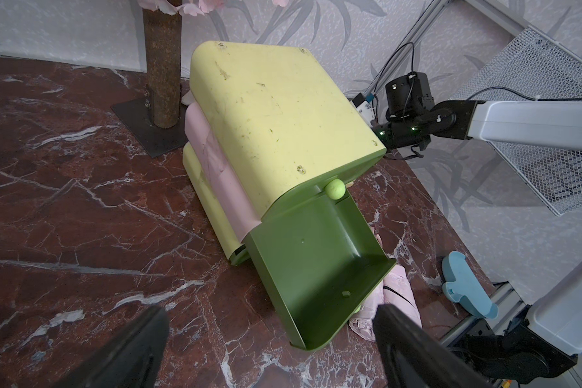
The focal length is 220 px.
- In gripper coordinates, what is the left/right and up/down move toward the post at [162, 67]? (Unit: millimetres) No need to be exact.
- left 172mm; up 99mm
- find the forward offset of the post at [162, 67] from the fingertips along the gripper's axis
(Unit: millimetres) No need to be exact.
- 334mm
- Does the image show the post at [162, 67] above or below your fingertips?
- above
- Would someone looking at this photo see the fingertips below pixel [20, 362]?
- no
